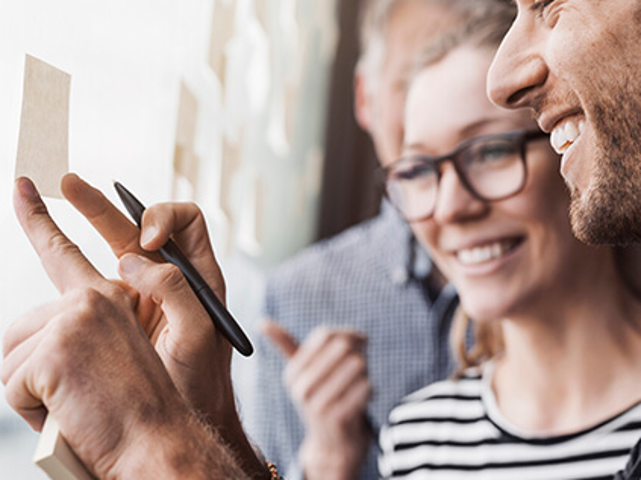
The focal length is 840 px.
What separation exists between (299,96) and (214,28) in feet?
3.52

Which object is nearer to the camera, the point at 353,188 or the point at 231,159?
the point at 231,159

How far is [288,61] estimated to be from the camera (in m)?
2.12

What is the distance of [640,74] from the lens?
814 mm

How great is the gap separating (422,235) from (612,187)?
2.07 feet

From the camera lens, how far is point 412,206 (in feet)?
4.77

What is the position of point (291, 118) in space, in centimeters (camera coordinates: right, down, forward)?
(-8, -32, 221)

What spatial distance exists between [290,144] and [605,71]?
147cm

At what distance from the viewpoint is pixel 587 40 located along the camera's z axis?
842mm

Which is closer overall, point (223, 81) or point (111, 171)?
point (111, 171)

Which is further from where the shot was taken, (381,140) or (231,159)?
(381,140)

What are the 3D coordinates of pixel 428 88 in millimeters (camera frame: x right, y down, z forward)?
(178, -251, 1390)

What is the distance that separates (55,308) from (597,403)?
91 centimetres

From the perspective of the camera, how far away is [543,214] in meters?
1.30

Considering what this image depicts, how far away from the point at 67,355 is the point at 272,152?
4.82 ft

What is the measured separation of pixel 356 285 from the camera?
2.14m

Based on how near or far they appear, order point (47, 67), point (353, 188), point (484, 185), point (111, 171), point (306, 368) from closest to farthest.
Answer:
point (47, 67) → point (111, 171) → point (484, 185) → point (306, 368) → point (353, 188)

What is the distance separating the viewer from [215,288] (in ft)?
2.75

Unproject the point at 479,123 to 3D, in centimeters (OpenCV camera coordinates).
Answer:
(25, -19, 133)

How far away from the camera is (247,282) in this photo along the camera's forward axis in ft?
6.67

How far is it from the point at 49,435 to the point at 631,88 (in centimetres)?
62

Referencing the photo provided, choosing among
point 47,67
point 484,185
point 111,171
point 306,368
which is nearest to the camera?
point 47,67

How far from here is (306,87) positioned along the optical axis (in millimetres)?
2466
